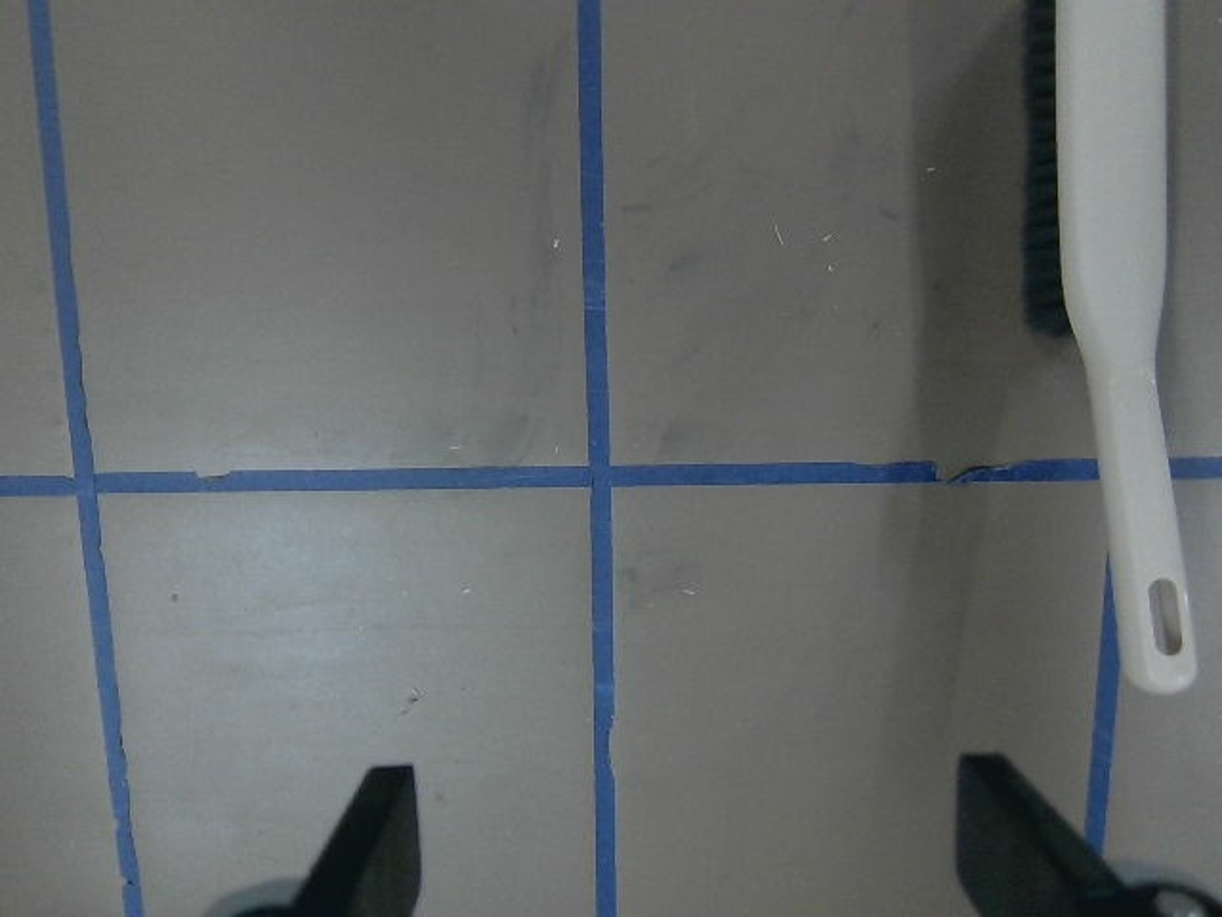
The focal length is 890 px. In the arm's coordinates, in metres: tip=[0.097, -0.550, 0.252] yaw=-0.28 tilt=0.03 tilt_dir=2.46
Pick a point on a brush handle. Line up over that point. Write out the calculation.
Brush handle: at (1135, 469)
Where the gripper would land: (662, 535)
Gap right in the picture ≈ 0.177 m
Gap up in the picture ≈ 0.034 m
Picture right, in the arm's axes = (cos(yaw), sin(yaw)) = (cos(-0.28), sin(-0.28)) = (0.961, -0.276)
Picture up, in the arm's axes = (-sin(yaw), cos(yaw)) = (0.276, 0.961)
Move = gap right · picture right + gap up · picture up = 0.177 · (0.961, -0.276) + 0.034 · (0.276, 0.961) = (0.179, -0.016) m
Goal = tip + move = (0.097, -0.550) + (0.179, -0.016) = (0.276, -0.566) m
Distance to move = √(0.179² + (-0.016)²) = 0.180 m
Lined up to begin with (within 0.02 m)? 0.180 ≥ 0.02, so no
